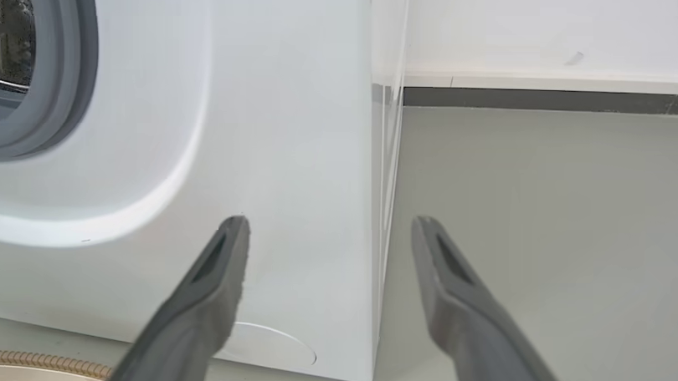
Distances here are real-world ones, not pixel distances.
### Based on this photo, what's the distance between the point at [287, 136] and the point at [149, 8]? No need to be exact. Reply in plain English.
The distance of the point at [287, 136] from the point at [149, 8] is about 0.09 m.

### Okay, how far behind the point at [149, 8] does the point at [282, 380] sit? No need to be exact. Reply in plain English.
The additional distance from the camera to the point at [282, 380], beyond the point at [149, 8], is 0.28 m.

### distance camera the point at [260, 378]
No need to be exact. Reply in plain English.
The distance between the lens and the point at [260, 378] is 0.48 m.

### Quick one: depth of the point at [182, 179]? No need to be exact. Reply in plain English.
The camera sees the point at [182, 179] at a depth of 0.25 m.

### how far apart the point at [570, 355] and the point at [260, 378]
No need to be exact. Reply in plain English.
Measured in 3D, the distance from the point at [570, 355] to the point at [260, 378] is 0.37 m.

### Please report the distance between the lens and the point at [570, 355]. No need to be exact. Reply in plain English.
The point at [570, 355] sits 0.48 m from the camera.

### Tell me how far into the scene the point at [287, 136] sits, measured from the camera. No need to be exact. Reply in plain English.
The depth at the point at [287, 136] is 0.21 m.

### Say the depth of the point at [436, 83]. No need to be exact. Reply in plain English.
The point at [436, 83] is at a depth of 0.82 m.

